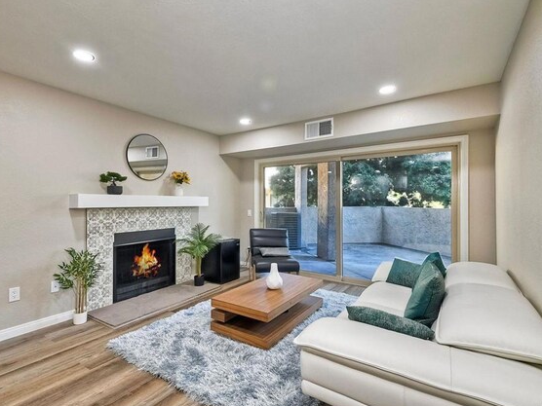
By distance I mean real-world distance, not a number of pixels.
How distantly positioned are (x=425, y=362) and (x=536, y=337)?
0.50 meters

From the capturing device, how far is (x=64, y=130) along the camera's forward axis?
2943 millimetres

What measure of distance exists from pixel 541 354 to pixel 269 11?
227 cm

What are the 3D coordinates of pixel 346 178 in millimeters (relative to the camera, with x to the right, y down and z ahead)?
(1223, -397, 4555)

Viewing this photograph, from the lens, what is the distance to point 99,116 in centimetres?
327

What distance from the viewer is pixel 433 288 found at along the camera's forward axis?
1816mm

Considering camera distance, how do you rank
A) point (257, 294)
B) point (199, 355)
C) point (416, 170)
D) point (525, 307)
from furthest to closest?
point (416, 170) → point (257, 294) → point (199, 355) → point (525, 307)

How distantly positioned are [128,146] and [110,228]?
3.66ft

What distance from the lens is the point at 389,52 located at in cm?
233

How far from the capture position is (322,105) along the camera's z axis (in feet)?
11.7

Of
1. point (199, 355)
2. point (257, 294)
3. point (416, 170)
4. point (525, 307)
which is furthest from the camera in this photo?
point (416, 170)

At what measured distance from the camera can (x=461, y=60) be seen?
2.50 meters

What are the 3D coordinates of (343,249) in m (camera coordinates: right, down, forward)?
(1.18, 0.77, 4.58)

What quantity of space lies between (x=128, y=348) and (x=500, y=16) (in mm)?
3764

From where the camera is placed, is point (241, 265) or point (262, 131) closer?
point (262, 131)

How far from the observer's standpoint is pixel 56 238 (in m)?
2.84

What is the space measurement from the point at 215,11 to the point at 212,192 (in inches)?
136

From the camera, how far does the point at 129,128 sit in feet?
11.8

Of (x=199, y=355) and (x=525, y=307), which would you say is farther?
(x=199, y=355)

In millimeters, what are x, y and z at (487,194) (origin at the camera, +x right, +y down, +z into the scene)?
(2622, -105, 3483)

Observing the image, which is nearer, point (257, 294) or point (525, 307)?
point (525, 307)

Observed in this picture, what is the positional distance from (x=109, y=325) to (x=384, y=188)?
4012 millimetres

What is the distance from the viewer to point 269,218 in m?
5.43
